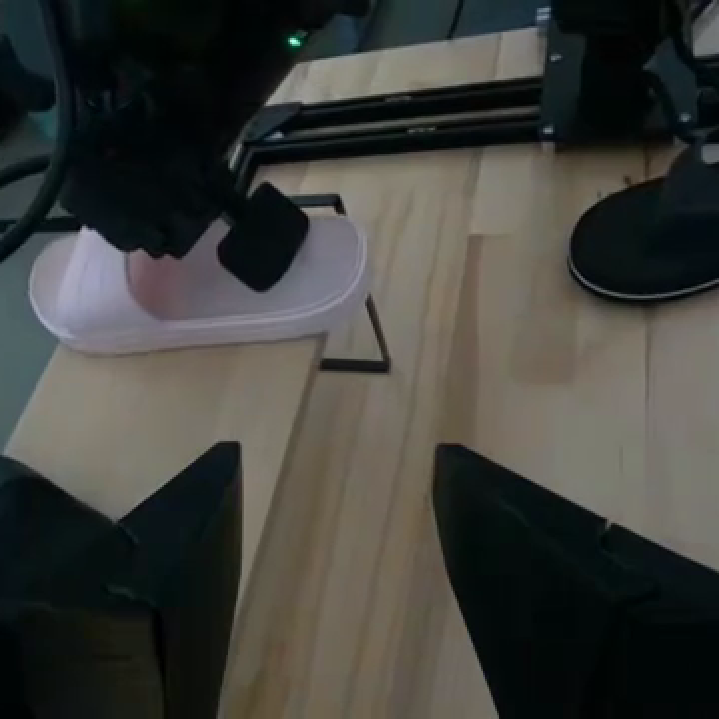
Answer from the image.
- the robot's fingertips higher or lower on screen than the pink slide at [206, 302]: lower
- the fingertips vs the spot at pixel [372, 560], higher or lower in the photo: higher
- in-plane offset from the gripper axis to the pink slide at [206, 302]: left: 6 centimeters, down: 4 centimeters
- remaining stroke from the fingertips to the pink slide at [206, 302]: 28 centimeters
